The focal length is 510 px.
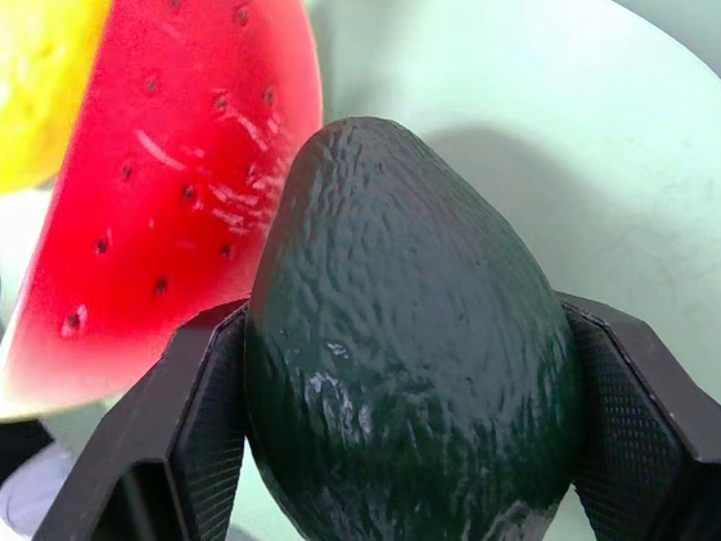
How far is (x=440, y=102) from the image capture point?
134 millimetres

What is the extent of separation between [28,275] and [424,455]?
77 mm

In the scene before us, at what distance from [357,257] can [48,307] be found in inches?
2.44

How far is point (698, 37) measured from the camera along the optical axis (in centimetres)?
11.4

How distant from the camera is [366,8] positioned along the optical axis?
0.149 metres

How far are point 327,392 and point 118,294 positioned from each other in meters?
0.060

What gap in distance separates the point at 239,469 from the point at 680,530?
60 mm

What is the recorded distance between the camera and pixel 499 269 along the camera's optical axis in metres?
0.074

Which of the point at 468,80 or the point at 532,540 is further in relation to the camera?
the point at 468,80

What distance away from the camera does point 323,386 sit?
66 mm

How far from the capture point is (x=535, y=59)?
0.126 m

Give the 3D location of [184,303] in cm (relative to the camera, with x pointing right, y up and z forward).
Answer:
(-4.1, -0.8, 11.6)

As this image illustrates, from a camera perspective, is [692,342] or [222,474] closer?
[222,474]

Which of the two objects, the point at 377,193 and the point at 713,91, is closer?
the point at 377,193

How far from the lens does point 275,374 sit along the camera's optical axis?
0.230 ft

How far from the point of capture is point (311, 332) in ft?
0.225

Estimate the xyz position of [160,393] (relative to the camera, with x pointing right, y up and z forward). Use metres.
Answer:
(-0.026, -0.016, 0.065)

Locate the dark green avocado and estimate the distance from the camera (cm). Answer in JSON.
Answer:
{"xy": [411, 390], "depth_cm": 6.4}
